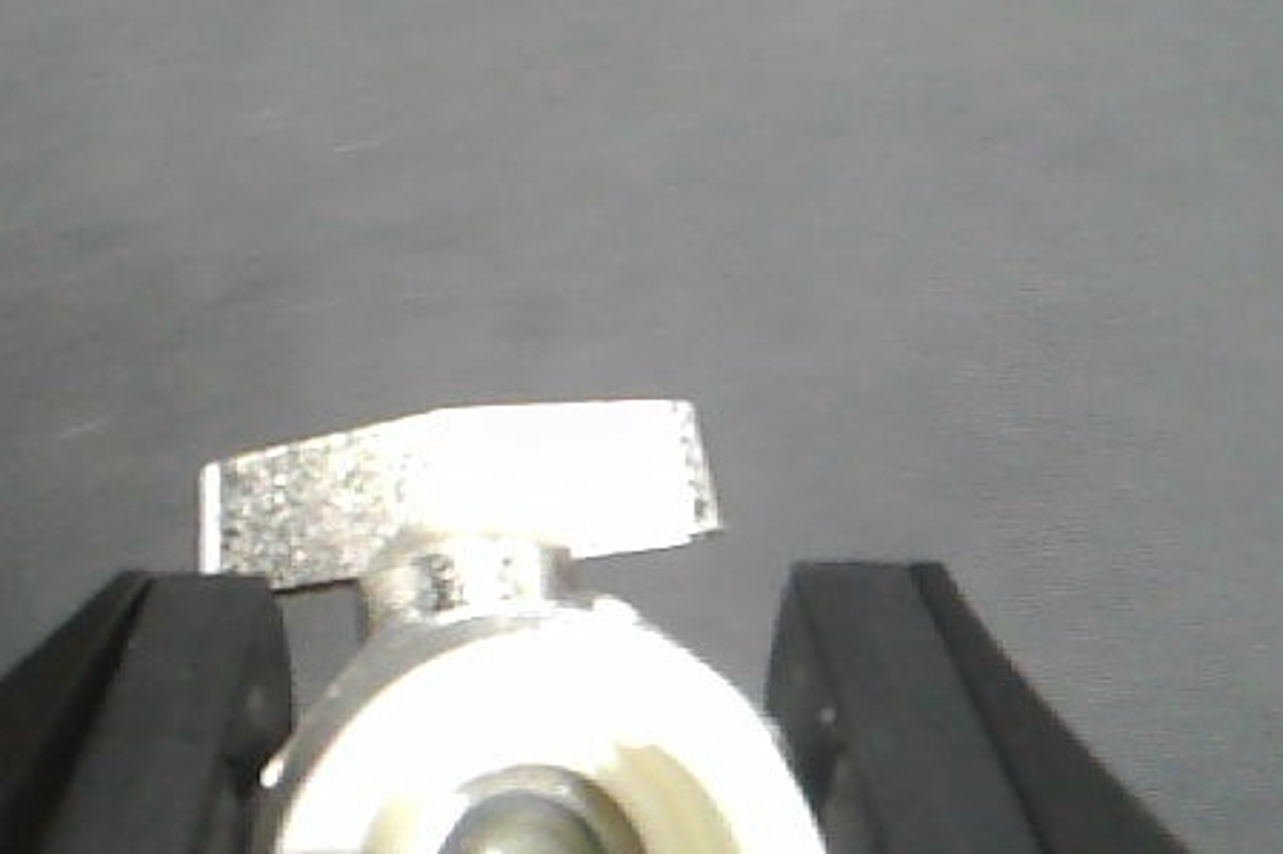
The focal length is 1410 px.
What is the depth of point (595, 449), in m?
0.176
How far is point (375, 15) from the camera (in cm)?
53.1
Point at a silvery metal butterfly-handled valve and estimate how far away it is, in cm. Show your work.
Position in the image: (587, 812)
Opposite edges: (263, 775), (732, 690)
Apparent size = sqrt((732 - 263)**2 + (775 - 690)**2) = 477 px
Actual size ~ 3.4 cm
Depth = focal length * actual size / apparent size = 1410 * 3.4 / 477 = 10.1 cm
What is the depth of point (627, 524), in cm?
18.3
